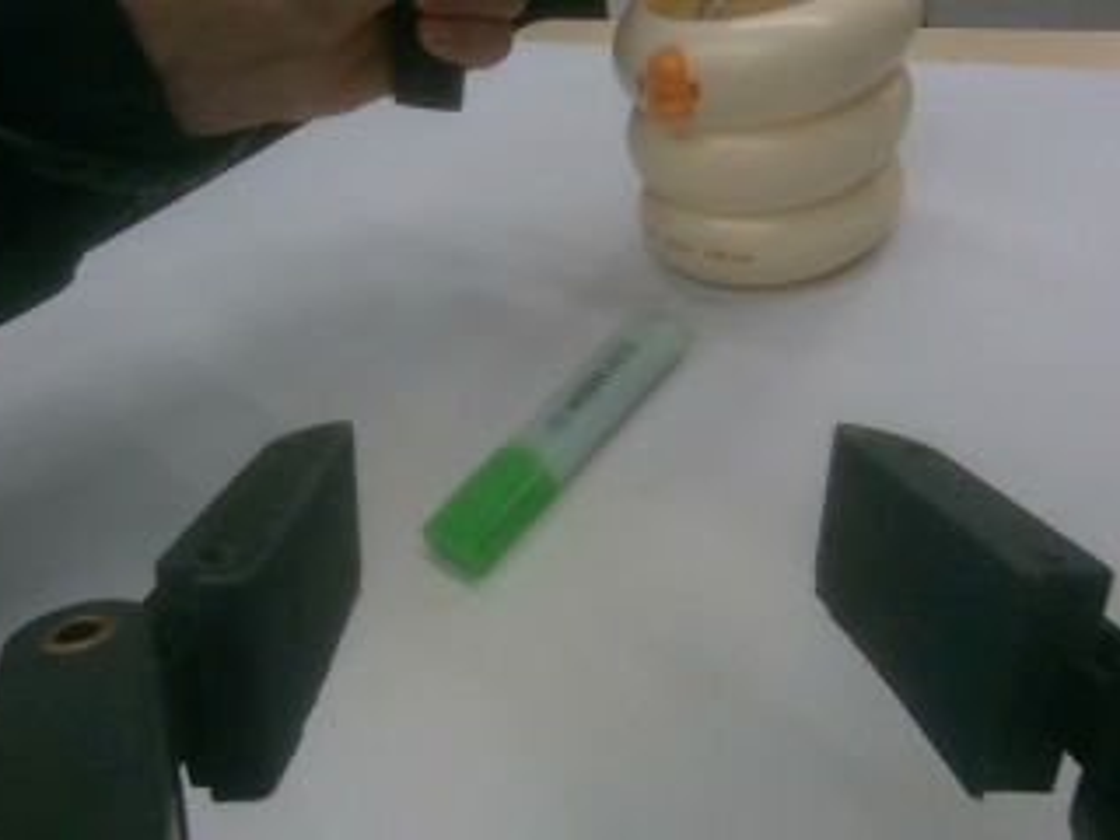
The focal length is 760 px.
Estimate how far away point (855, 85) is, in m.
0.240
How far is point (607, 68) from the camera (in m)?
0.496
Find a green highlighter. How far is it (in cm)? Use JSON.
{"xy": [561, 435], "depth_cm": 24.4}
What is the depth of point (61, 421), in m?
0.347
